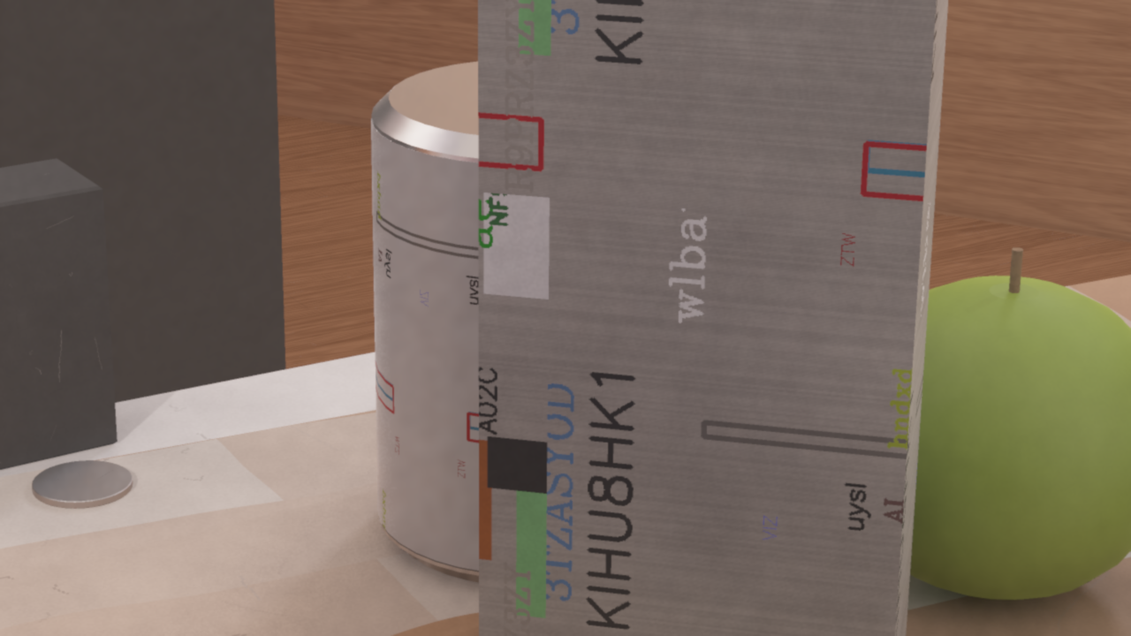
Input: How far does the spot at pixel x=362, y=312 sit from the coin located at x=82, y=484? Don't use digits.
Output: Two hundred thirty-three centimetres.
Input: I'm trying to figure out if the spot at pixel x=1069, y=149 or the coin located at x=82, y=484 is closer to the camera. Which?
Output: The coin located at x=82, y=484.
Input: Compute the depth of the spot at pixel x=497, y=71 in camera coordinates. Don't use digits.
Output: Fifty centimetres.
